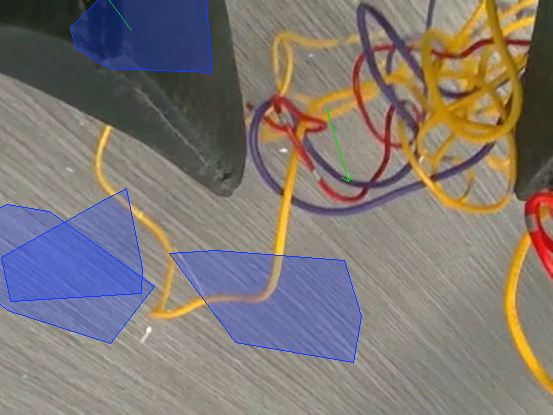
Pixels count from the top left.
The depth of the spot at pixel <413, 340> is 40.0 centimeters.
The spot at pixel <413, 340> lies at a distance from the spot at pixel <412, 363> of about 1.7 centimeters.
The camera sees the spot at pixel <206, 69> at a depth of 12.1 centimeters.
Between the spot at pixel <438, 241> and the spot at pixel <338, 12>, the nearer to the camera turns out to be the spot at pixel <338, 12>.
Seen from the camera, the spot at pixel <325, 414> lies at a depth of 41.3 centimeters.
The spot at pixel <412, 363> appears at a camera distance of 40.7 centimeters.
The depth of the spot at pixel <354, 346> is 39.5 centimeters.
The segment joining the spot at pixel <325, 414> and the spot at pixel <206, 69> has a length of 32.9 centimeters.
